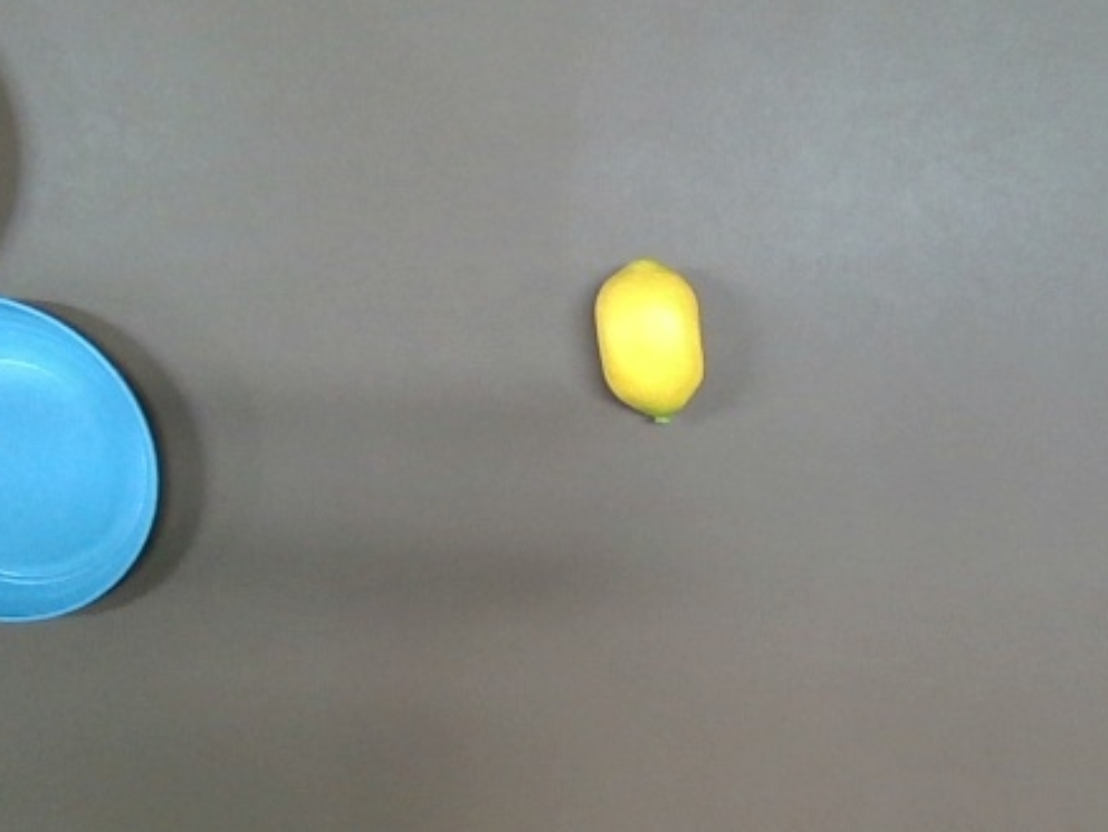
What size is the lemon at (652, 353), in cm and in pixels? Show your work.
Real size: about 8.9 cm
Edge pixels: (638, 262), (663, 422)
Apparent size = sqrt((663 - 638)^2 + (422 - 262)^2) = 162 px
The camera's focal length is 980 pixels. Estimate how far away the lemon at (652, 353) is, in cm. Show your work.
Depth = focal length * real size / apparent size = 980 * 8.9 / 162 = 53.8 cm
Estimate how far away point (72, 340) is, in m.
0.561
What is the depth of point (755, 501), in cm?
59.9
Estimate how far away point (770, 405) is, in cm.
58.7
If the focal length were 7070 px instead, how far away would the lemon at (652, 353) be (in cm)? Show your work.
Depth = focal length * real size / apparent size = 7070 * 8.9 / 162 = 388.4 cm
